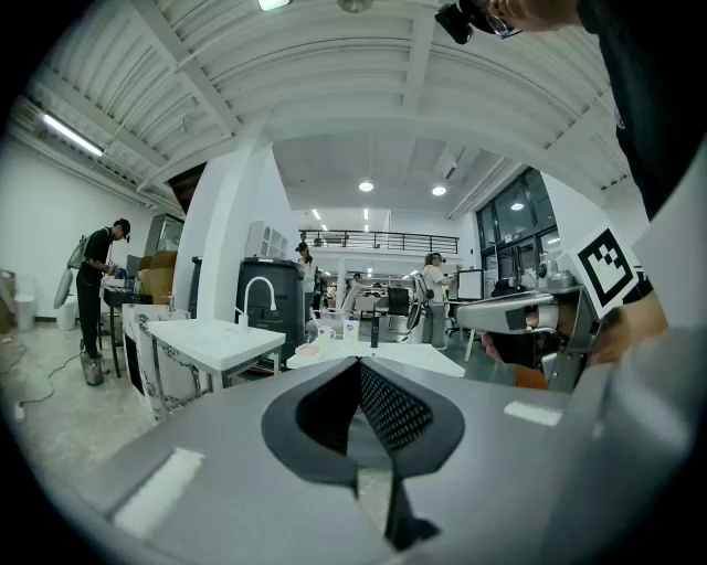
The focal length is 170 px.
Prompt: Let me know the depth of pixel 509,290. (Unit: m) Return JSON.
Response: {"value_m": 2.169}

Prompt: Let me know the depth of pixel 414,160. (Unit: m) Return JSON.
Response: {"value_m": 4.739}

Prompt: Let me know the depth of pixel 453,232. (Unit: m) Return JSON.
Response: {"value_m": 6.417}

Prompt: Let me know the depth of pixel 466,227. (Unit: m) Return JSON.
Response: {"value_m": 5.888}

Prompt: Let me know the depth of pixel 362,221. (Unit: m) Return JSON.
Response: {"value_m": 7.195}

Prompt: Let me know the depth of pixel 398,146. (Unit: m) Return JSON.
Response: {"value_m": 4.288}

